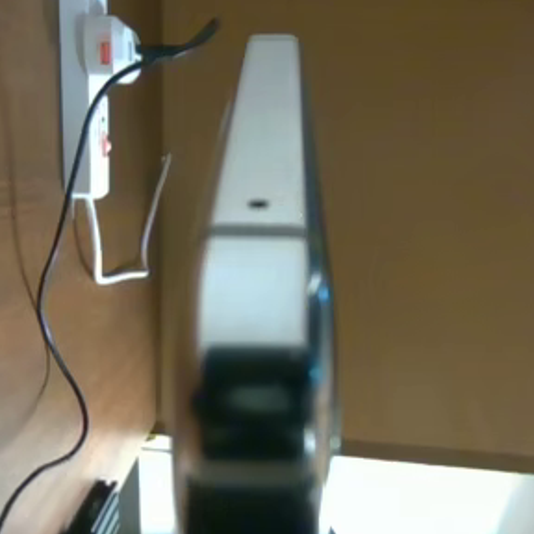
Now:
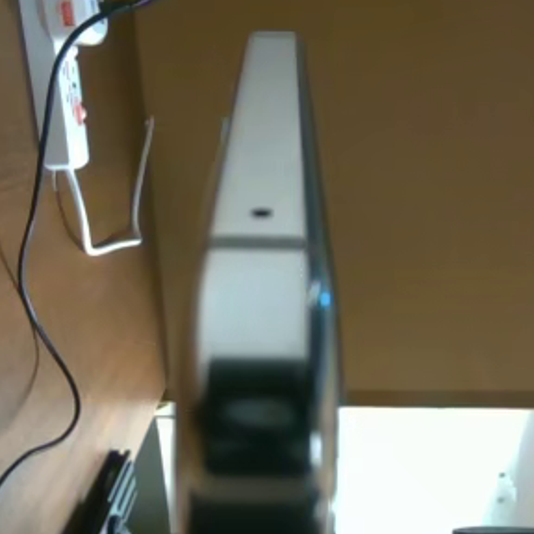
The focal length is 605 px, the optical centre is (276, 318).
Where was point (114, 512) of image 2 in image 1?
out of view
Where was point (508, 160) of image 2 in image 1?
[513, 226]
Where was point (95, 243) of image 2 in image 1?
[105, 273]
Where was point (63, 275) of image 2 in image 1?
[74, 300]
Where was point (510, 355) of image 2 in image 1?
[502, 416]
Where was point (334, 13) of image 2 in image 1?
[356, 72]
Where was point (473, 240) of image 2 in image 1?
[473, 300]
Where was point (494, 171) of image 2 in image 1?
[498, 235]
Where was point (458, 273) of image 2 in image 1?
[456, 331]
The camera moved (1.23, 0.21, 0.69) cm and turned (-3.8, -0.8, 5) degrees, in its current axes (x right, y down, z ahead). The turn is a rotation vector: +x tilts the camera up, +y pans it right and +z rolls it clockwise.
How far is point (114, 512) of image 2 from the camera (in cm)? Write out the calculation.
Same point in image 1: out of view, so can't triangulate
Estimated depth ≈ 62.1 cm
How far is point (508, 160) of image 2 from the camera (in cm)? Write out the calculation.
Same point in image 1: (513, 226)
Lens distortion: small
With the camera's turn undone = (513, 226) rotated by (3.8, 0.8, -5) degrees = (515, 163)
Shift in x = 515 − 508 = 7 px, too small to triangulate
Estimated depth ≈ 86.0 cm
